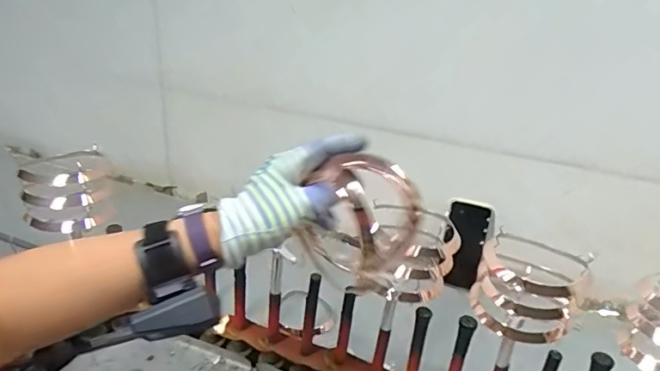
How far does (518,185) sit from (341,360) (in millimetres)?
463

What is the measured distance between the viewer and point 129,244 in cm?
40.2

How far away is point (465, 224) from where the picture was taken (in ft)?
3.071

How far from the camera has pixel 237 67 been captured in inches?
56.33

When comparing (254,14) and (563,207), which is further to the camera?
(254,14)

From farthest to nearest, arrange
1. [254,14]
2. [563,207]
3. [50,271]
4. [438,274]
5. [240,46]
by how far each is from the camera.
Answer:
[240,46] > [254,14] > [563,207] > [438,274] > [50,271]

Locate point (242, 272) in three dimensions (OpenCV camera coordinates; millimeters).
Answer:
(-129, 129, 715)

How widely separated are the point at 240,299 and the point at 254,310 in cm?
12.9

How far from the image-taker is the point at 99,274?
0.391 metres

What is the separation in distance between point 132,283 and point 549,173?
0.743m

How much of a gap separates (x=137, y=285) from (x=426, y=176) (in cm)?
67.5

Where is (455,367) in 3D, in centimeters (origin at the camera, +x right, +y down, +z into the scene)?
(16.5, 23.9, 63.6)

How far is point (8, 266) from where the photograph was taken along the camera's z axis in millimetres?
369

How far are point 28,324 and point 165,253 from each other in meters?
0.111

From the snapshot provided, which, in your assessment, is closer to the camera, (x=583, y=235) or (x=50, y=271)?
(x=50, y=271)

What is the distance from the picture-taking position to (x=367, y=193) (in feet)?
1.984

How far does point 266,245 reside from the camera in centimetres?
43.0

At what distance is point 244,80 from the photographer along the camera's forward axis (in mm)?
1463

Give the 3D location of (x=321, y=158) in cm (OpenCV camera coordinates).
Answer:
(-0.7, -2.5, 44.1)

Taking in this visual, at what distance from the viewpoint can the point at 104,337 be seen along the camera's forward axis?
0.735 metres

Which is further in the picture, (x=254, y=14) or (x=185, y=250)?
(x=254, y=14)

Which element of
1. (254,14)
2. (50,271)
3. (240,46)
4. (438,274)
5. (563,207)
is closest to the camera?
(50,271)

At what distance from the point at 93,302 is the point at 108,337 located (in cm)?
39.8
